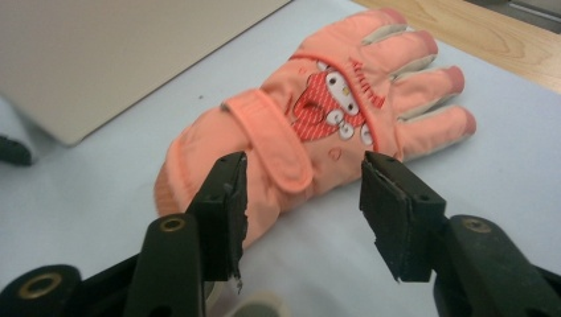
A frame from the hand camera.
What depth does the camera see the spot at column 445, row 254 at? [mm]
66 mm
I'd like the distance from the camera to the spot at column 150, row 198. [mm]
193 mm
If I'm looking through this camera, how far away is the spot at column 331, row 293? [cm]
15.3 cm
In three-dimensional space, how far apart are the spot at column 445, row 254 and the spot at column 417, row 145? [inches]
4.6 in
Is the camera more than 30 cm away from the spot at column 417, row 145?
No
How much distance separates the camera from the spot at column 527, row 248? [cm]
15.5 cm
